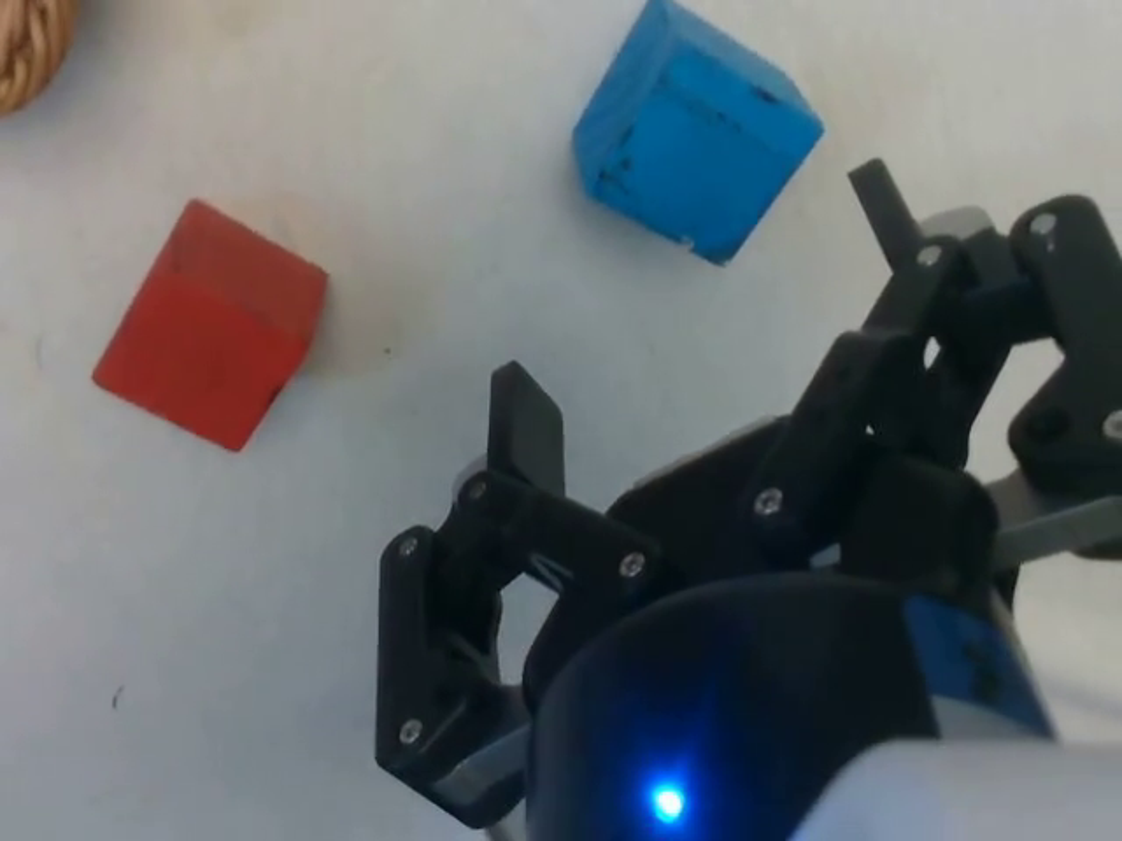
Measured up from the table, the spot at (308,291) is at 18 mm.
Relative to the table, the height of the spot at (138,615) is 0 mm.
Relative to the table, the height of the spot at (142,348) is 50 mm.
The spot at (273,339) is 50 mm above the table.
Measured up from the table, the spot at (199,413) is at 50 mm.
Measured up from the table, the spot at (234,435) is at 50 mm.
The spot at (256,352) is 50 mm above the table.
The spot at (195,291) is 50 mm above the table.
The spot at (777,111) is 51 mm above the table.
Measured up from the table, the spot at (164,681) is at 0 mm.
